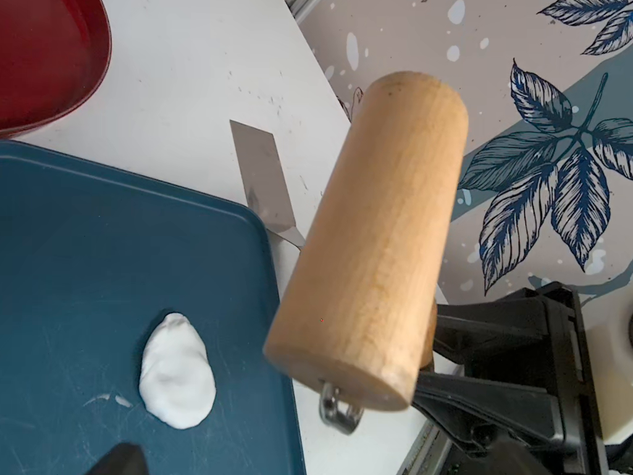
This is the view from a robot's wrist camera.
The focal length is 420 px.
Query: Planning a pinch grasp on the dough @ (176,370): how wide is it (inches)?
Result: 2 inches
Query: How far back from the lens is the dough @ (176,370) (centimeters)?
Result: 32 centimeters
